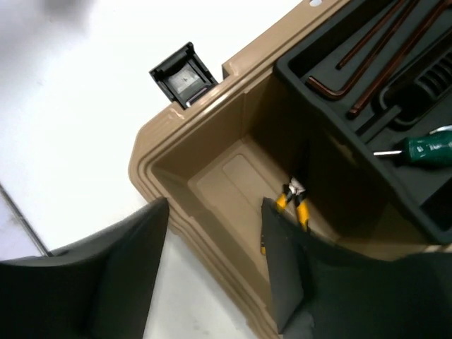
If the gripper ignored the item closer to the image's top edge, which of the hex key at x=332, y=94 or the green-handled screwdriver at x=431, y=150 would it pick? the green-handled screwdriver
If the hex key at x=332, y=94 and the green-handled screwdriver at x=431, y=150 got mixed up and traded places, where would the hex key at x=332, y=94 sit relative to the green-handled screwdriver at x=431, y=150 afterward, left or right? right
If the robot must leave behind whichever item appears nearer the top of the photo, which of the hex key at x=332, y=94 or the green-handled screwdriver at x=431, y=150 does it take? the green-handled screwdriver
Relative to the hex key at x=332, y=94, is steering to the right a move toward or away from it? toward
